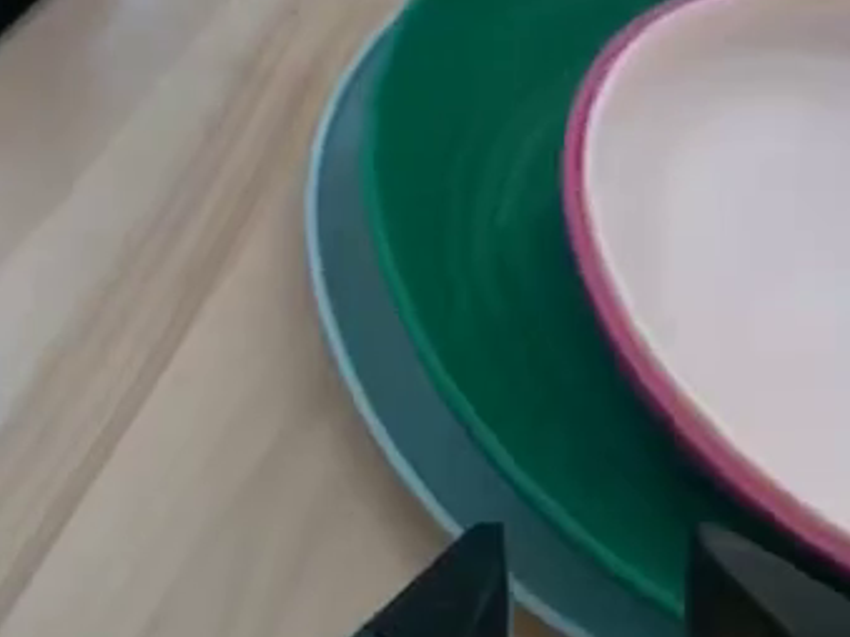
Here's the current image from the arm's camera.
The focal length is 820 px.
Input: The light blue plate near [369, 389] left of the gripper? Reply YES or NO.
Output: YES
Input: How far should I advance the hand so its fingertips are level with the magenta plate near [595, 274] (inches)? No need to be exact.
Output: About 3 in, forward only.
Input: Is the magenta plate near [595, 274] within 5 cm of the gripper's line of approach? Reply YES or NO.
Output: YES
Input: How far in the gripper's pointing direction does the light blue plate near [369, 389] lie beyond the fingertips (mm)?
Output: 58 mm.
